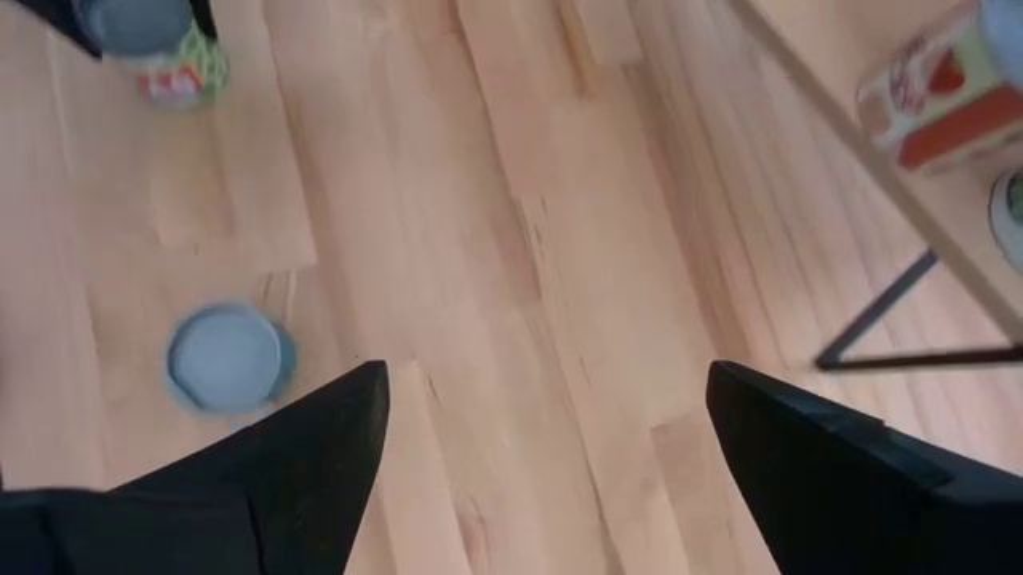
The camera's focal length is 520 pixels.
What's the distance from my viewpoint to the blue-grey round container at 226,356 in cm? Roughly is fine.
From the look of it, the blue-grey round container at 226,356 is 30 cm from the camera.
